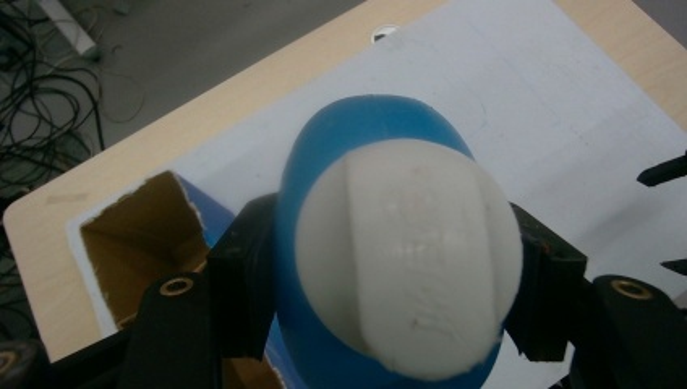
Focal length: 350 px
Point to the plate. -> no plate in this image
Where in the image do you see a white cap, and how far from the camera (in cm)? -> [405, 268], 5 cm
